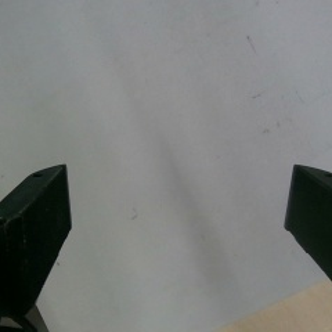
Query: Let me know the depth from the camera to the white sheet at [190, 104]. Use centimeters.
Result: I'd say 22.7 centimeters.
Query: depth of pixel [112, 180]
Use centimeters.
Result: I'd say 22.5 centimeters.
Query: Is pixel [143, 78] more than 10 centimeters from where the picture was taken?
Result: yes
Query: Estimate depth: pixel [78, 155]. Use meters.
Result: Looks like 0.226 meters.
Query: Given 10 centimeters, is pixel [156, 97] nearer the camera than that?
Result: no
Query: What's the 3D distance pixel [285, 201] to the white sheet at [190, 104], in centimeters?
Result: Close to 10.0 centimeters.
